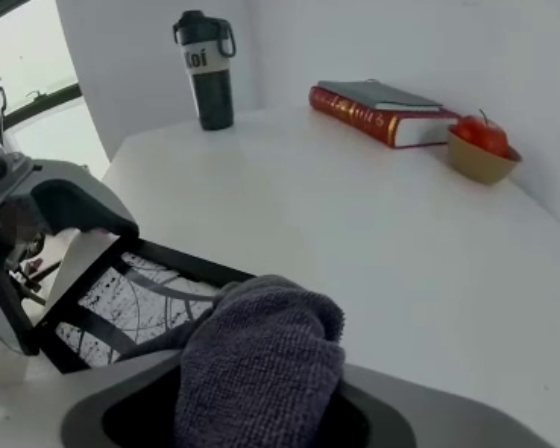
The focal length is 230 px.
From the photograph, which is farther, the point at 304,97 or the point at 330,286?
the point at 304,97

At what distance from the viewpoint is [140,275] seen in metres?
0.149

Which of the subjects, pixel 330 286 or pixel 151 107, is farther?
pixel 151 107

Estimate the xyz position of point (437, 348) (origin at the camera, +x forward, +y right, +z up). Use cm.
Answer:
(12.2, 10.3, -7.5)

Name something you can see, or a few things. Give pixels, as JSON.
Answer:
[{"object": "dark grey cloth", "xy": [249, 416]}]

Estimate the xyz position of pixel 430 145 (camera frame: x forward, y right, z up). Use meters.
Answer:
(0.367, 0.262, 0.138)

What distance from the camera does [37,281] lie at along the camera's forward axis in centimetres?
86.2

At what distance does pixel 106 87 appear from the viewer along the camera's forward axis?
3.413 feet

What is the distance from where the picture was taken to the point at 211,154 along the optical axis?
0.334 metres

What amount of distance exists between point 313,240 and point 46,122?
2216 millimetres

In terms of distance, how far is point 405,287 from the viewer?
0.157 metres

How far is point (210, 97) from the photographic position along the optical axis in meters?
0.383

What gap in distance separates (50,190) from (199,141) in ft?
0.887

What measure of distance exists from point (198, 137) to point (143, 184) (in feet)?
0.553

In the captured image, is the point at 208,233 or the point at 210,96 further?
the point at 210,96

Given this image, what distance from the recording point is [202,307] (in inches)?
5.21

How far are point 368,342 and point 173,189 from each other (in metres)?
0.253

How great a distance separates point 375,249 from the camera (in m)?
0.186
